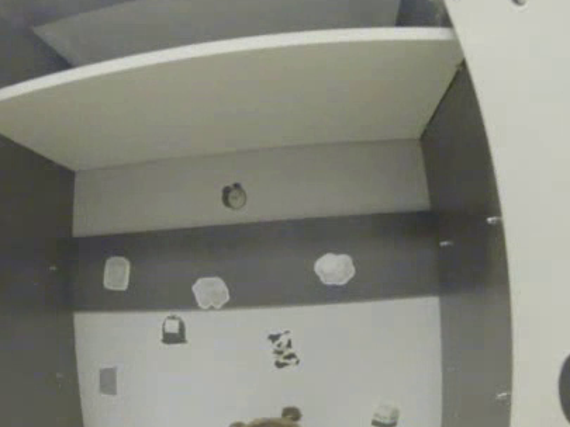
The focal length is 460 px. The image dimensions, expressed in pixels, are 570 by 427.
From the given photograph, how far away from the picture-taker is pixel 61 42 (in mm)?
540

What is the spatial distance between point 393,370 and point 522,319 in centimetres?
31.8

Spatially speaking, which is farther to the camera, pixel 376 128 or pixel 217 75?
pixel 376 128

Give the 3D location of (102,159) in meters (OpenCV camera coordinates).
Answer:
(-0.256, -0.091, 0.599)

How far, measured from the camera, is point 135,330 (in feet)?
1.890

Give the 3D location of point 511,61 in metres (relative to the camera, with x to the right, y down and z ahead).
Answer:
(0.142, -0.112, 0.246)

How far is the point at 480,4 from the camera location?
271mm

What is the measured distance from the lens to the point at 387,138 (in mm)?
595

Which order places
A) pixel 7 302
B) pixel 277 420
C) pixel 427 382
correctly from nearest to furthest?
1. pixel 277 420
2. pixel 7 302
3. pixel 427 382

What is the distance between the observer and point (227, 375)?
1.820 ft

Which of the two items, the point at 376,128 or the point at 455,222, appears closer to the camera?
the point at 455,222

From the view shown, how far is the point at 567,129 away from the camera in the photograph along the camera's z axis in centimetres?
19.6

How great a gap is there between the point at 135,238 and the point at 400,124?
1.287ft

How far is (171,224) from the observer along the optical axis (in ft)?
1.983

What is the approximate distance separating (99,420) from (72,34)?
623mm

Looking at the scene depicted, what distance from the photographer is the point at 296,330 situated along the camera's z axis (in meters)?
0.561

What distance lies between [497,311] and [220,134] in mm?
389

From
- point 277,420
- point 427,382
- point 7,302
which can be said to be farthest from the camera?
point 427,382

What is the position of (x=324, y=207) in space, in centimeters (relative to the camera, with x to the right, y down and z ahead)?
(5.2, -1.0, 59.3)

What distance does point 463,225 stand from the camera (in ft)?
1.397

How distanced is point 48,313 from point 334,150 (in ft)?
1.501

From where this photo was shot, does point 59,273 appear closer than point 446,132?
No

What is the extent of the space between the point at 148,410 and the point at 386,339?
13.58 inches
